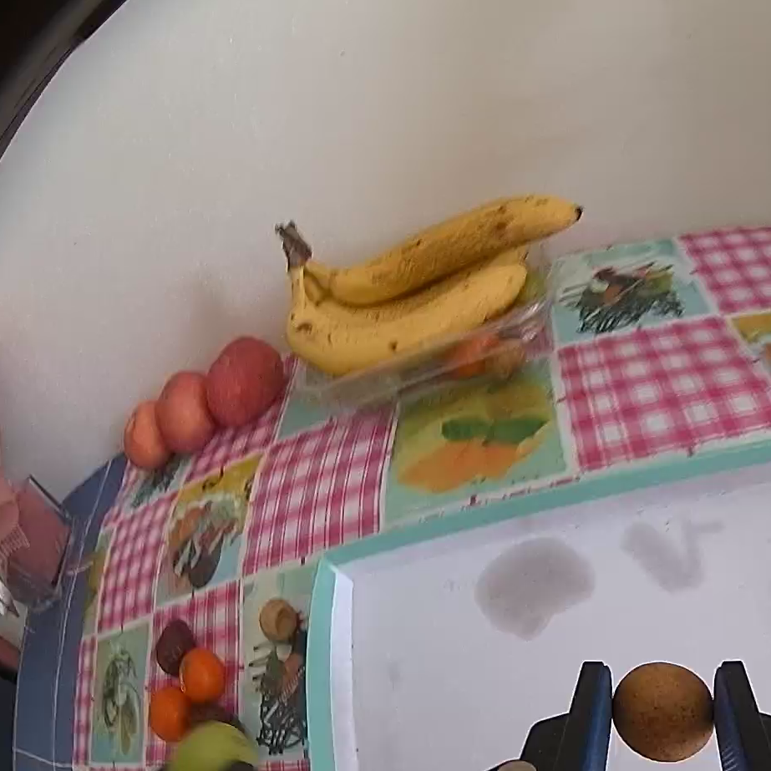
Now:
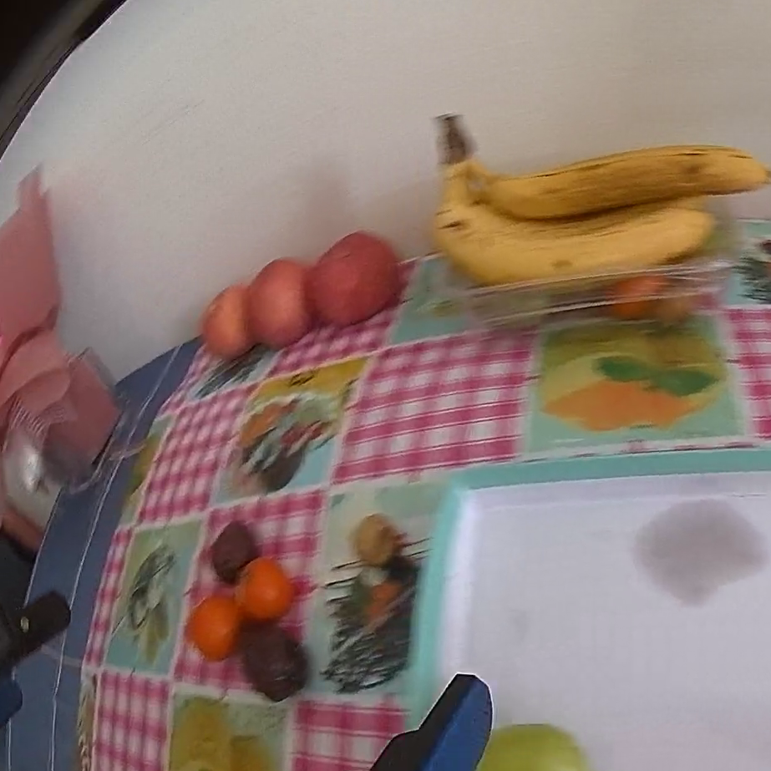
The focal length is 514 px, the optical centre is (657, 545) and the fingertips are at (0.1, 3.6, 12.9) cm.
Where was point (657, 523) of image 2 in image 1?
[494, 567]
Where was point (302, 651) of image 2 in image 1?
[239, 723]
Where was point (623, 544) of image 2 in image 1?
[467, 591]
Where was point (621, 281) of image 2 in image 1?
[456, 346]
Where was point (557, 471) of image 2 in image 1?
[405, 536]
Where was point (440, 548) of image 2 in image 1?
[316, 623]
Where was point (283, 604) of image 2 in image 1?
[219, 685]
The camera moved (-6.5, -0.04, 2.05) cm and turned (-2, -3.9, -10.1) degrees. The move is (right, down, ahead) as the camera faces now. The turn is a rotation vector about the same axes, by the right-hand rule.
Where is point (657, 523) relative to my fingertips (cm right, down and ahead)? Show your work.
Match in image 1: (494, 567)
Lens distortion: small
Corrected for the turn = (494, 567) rotated by (2, 3.9, 10.1) degrees = (532, 524)
Parallax in x = 532 − 657 = -125 px
Pixels from centre = 532 − 657 = -125 px
Depth = (focal length × move right − pixels from centre × move ahead) / parallax = (514 × (-6.5) − (-125) × 2.05) / (-125) = (-3341 − (-256.25)) / (-125) = -3084.75 / (-125) = 24.7 cm
Right of the camera = (x − centre x) × depth / focal length = (657 − 657) × 24.7 / 514 = 0.0 cm
Down from the camera = (y − centre y) × depth / focal length = (523 − 545) × 24.7 / 514 = -1.1 cm
Offset = (right, down, depth) − fingertips = (0.0, -1.1, 24.7) − (0.1, 3.6, 12.9) = (-0.1, -4.7, 11.8) cm
Would the fingertips close on that exact spot? no
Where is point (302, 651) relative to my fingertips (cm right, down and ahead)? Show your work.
Match in image 1: (239, 723)
Lens distortion: too large to triangulate
Depth by eye ≈ 20.7 cm
Right of the camera ≈ -17.6 cm
Down from the camera ≈ 5.3 cm
Offset = (right, down, depth) − fingertips = (-17.6, 5.3, 20.7) − (0.1, 3.6, 12.9) = (-17.7, 1.7, 7.8) cm
Would the fingertips close on that exact spot? no
